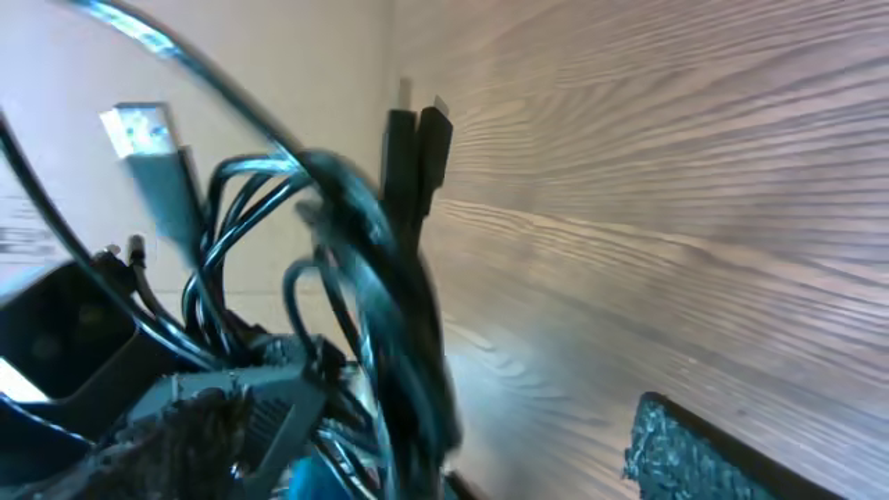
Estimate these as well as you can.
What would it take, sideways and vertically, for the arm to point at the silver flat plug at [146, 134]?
73 millimetres left and 51 millimetres up, then it's aligned.
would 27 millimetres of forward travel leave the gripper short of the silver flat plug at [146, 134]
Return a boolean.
true
